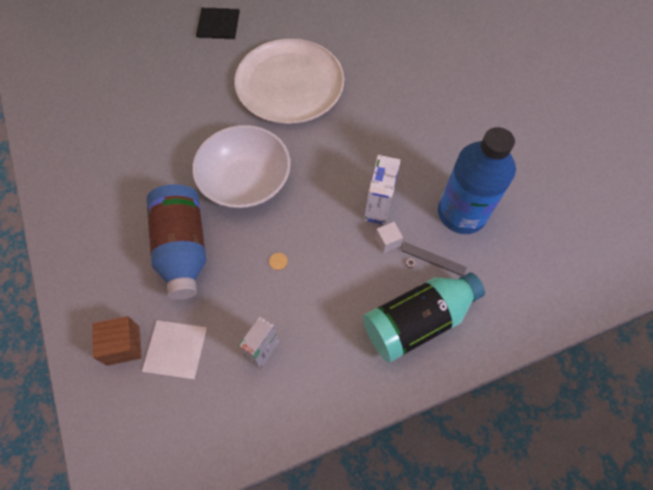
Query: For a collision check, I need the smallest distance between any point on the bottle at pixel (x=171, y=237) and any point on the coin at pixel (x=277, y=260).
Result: Approximately 7.2 centimeters.
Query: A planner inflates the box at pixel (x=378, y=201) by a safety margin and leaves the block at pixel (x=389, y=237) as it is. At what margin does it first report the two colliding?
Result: Approximately 0.9 centimeters.
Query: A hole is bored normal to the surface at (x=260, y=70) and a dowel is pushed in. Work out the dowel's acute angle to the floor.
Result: Approximately 89°.
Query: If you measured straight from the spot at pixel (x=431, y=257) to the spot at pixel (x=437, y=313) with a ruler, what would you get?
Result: Approximately 9.8 centimeters.
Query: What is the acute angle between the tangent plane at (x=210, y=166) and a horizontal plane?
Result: Approximately 45°.
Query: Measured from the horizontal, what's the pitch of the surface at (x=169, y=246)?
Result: Approximately 4°.
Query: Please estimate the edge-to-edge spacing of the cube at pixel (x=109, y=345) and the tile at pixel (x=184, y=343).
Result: Approximately 0.5 centimeters.
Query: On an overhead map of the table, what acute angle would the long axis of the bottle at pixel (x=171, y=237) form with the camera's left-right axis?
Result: Approximately 78°.
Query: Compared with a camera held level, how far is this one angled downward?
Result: Approximately 65°.
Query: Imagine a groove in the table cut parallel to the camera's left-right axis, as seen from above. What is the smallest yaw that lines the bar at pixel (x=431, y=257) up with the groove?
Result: Approximately 25°.
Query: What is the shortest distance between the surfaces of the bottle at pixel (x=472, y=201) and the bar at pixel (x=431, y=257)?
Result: Approximately 4.0 centimeters.
